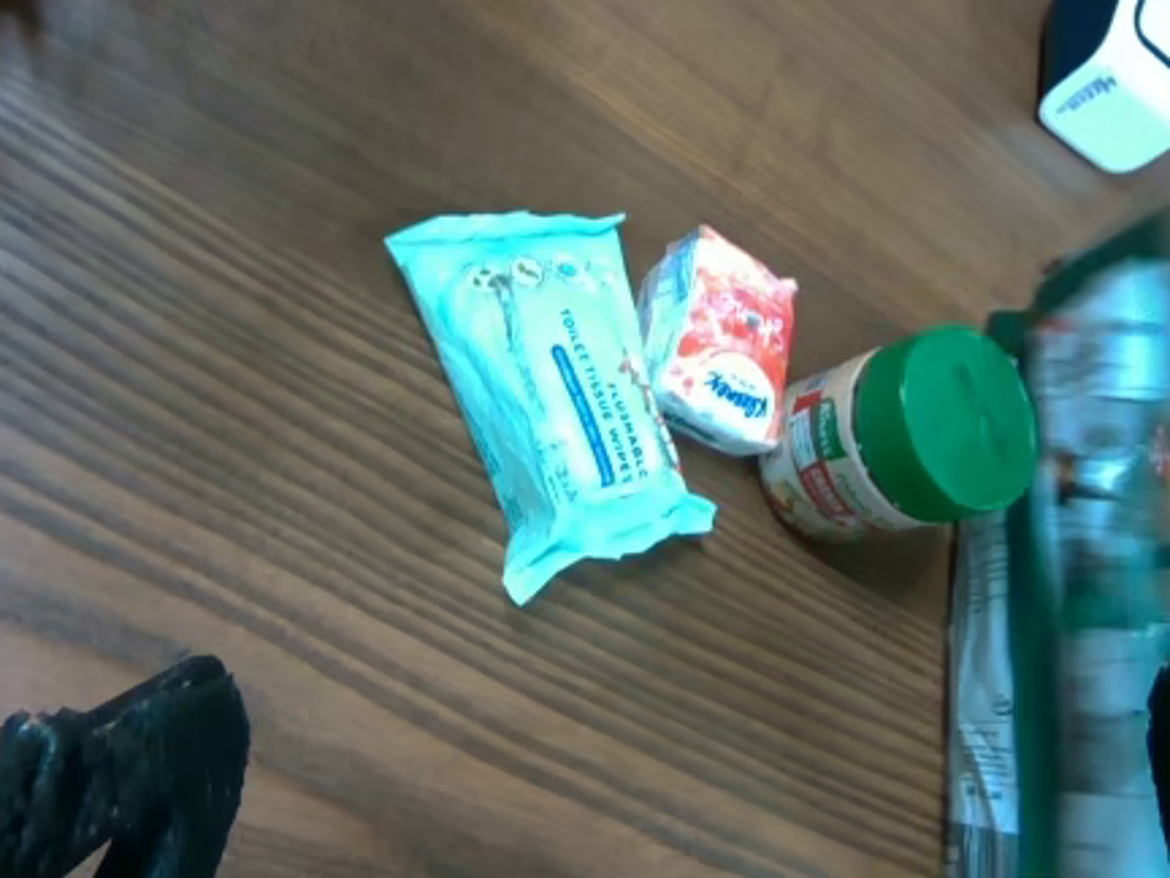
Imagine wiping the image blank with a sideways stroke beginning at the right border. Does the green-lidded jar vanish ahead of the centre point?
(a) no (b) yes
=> b
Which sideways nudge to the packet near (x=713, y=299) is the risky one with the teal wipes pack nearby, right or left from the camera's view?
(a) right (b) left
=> b
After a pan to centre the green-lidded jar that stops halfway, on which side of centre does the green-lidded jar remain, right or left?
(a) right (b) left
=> a
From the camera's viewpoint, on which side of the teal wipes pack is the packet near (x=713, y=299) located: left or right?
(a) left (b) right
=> b
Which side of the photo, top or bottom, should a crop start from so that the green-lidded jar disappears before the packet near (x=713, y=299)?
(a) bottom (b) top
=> a
